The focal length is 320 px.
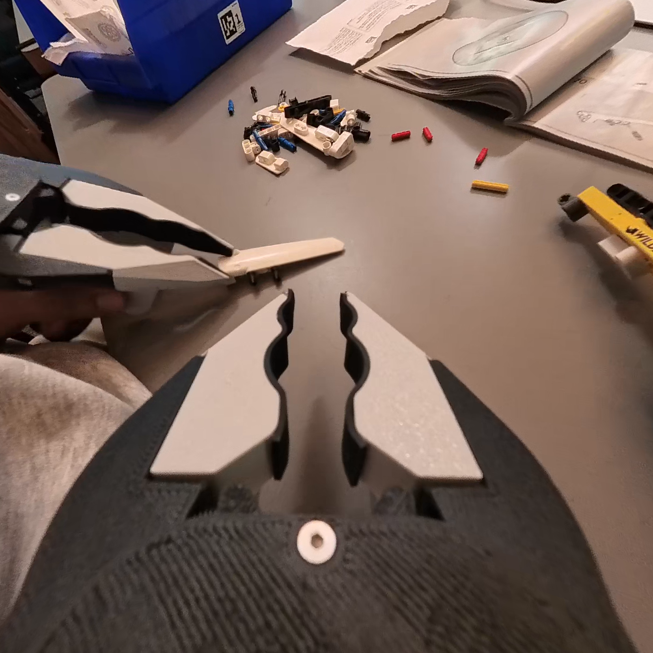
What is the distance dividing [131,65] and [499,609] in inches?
19.04

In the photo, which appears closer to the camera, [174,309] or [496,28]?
[174,309]

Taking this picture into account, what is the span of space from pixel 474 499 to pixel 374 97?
357mm

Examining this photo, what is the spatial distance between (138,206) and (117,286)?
56 millimetres

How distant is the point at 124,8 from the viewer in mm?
291

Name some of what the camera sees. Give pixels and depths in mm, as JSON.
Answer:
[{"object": "panel", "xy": [288, 253], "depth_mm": 217}, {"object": "blue bin", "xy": [169, 17], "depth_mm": 327}, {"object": "open instruction booklet", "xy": [514, 55], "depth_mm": 247}, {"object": "yellow pin", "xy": [489, 185], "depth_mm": 221}]

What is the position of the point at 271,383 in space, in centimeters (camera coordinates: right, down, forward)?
(-1.5, 1.5, 8.4)

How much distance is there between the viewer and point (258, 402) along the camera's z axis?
0.258 ft

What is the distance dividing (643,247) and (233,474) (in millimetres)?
196

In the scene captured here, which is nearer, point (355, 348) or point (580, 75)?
point (355, 348)

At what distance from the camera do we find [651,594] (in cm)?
11.8

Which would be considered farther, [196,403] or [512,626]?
[196,403]

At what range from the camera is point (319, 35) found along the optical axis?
37.2cm

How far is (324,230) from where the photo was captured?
234 millimetres

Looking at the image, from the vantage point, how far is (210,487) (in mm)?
62

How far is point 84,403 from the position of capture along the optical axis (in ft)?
0.505

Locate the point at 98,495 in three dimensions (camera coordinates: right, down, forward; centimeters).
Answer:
(-4.3, 3.2, 5.9)

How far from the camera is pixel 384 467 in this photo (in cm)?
6.9
